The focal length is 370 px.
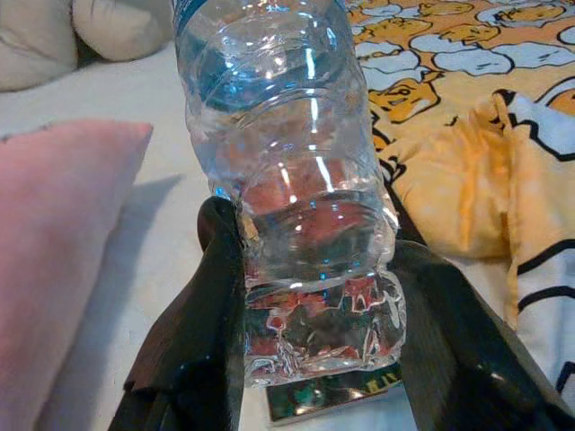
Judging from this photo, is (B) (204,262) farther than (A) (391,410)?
No

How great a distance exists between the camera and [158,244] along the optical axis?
1.157 feet

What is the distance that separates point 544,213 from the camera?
0.232 meters

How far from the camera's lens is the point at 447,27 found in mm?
765

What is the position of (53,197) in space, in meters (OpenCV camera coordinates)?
(-0.171, -0.014, 0.258)

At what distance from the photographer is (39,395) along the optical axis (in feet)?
0.699

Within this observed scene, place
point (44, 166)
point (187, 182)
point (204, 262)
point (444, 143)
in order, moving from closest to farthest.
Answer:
point (204, 262)
point (44, 166)
point (444, 143)
point (187, 182)

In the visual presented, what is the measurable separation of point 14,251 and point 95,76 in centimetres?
83.7

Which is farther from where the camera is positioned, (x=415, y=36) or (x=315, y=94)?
(x=415, y=36)

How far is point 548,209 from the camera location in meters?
0.233

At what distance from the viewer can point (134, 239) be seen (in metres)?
0.365

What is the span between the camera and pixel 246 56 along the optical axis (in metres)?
0.102

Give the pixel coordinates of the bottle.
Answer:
[297, 179]

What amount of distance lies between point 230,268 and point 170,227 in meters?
0.315

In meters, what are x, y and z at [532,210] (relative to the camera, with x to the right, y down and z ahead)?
(0.158, -0.004, 0.236)

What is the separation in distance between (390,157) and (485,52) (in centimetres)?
42.5

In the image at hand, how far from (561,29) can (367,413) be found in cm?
76.6

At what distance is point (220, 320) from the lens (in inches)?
2.50
